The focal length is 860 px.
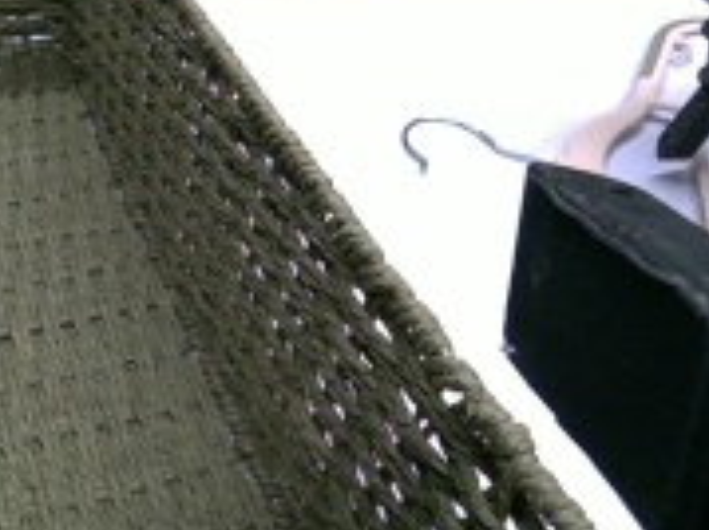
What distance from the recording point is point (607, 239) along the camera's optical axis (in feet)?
0.307

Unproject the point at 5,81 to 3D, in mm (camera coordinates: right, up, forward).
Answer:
(-176, 93, 409)

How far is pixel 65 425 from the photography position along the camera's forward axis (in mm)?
281

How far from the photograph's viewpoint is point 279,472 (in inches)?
10.66

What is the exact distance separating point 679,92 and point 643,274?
49.6 cm

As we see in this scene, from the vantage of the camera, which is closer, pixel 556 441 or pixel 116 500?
pixel 116 500

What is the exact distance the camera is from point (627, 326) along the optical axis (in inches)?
3.58

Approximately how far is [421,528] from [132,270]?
0.179 m

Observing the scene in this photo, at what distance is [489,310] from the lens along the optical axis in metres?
0.380

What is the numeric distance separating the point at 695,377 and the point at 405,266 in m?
0.304

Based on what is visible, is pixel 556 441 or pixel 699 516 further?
pixel 556 441

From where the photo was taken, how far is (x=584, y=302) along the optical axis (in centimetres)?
9.8

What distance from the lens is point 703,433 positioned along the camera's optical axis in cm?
8.3

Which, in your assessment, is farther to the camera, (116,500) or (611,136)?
(611,136)

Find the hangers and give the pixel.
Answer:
(623, 128)

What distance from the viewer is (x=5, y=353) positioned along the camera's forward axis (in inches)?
11.64

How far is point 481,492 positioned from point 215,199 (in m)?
0.133

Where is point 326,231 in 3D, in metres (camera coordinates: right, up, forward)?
(-0.008, 0.009, 0.220)
